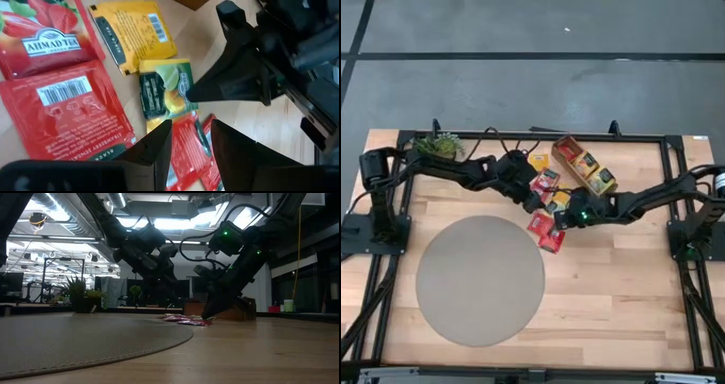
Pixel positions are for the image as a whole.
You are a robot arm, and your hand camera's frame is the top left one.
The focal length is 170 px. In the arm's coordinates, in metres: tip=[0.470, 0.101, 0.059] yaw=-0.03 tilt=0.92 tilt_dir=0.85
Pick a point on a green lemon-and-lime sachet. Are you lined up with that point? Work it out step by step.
Green lemon-and-lime sachet: at (161, 95)
Going straight down, the gripper lands at: (144, 134)
Gap right in the picture ~ 0.018 m
Gap up in the picture ~ 0.039 m
Picture right, in the arm's axes = (cos(yaw), sin(yaw)) = (cos(-0.03), sin(-0.03)) = (1.000, -0.030)
Picture up, in the arm's axes = (-sin(yaw), cos(yaw)) = (0.030, 1.000)
Move = gap right * picture right + gap up * picture up = 0.018 * (1.000, -0.030) + 0.039 * (0.030, 1.000) = (0.019, 0.038) m
Target = tip + move = (0.470, 0.101) + (0.019, 0.038) = (0.489, 0.139) m
Distance to move = sqrt(0.019**2 + 0.038**2) = 0.042 m
Lined up (within 0.02 m)? 0.042 >= 0.02, so no
